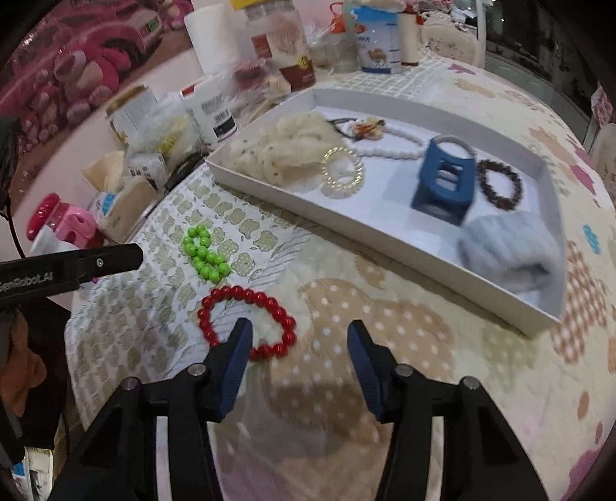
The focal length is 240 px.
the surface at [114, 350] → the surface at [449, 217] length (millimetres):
318
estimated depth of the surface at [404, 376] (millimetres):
71
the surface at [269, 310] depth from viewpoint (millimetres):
153
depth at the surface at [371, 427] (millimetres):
105
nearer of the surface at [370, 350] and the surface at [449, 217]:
surface at [370, 350]
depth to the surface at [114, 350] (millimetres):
164
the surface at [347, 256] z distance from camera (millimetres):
164
